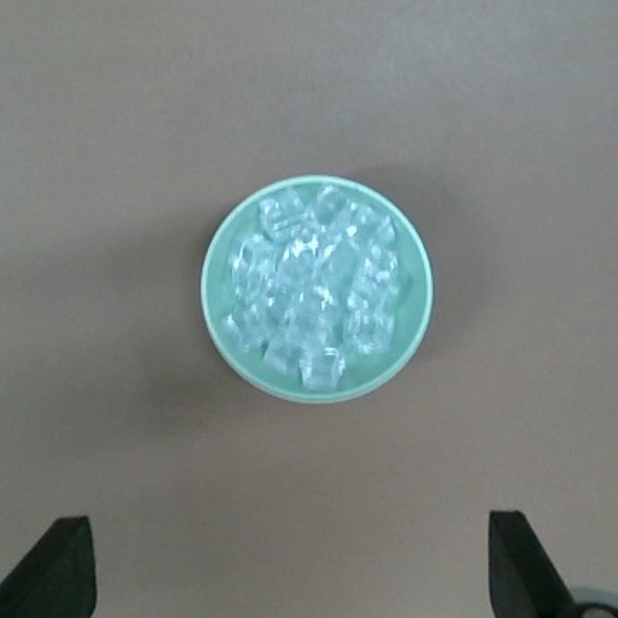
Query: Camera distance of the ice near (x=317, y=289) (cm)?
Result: 40.6 centimeters
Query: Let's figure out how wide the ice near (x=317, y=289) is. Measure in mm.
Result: 109 millimeters
